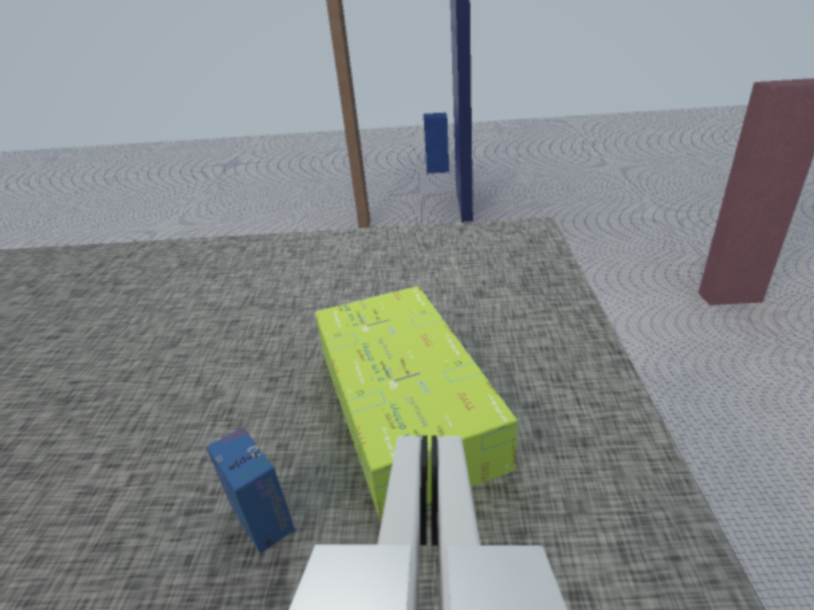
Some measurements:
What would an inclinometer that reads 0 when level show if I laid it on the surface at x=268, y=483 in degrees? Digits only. 90
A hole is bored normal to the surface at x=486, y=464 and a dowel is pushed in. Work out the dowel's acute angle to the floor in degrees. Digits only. 0
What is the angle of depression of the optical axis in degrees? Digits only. 33
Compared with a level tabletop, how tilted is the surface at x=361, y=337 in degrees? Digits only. 0
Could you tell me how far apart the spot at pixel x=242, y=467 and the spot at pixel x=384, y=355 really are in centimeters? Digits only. 13
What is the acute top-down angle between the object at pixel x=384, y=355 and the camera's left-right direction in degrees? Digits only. 71
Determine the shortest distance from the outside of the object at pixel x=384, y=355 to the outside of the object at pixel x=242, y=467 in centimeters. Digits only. 5
